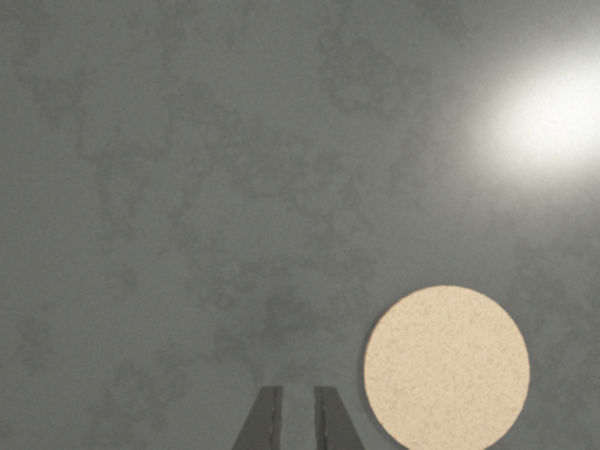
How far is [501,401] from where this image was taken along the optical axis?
0.805 ft

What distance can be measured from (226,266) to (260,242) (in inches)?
0.95

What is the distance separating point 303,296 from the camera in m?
0.24

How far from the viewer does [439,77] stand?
258 mm

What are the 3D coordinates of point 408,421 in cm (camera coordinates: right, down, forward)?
(6.2, 11.3, 24.1)

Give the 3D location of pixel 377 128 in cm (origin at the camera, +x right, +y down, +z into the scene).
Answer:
(4.7, -5.8, 25.4)

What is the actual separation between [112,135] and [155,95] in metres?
0.03

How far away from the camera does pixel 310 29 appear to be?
10.02 inches

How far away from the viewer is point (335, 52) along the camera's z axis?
25.5 centimetres

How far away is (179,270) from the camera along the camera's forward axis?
0.24 m

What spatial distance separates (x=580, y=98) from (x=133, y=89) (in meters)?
0.27

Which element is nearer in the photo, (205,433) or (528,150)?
(205,433)

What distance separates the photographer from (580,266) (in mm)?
257

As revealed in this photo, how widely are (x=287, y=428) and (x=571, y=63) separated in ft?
0.93

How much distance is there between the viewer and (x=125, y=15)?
9.74 inches

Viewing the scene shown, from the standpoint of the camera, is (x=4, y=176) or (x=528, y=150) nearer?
(x=4, y=176)
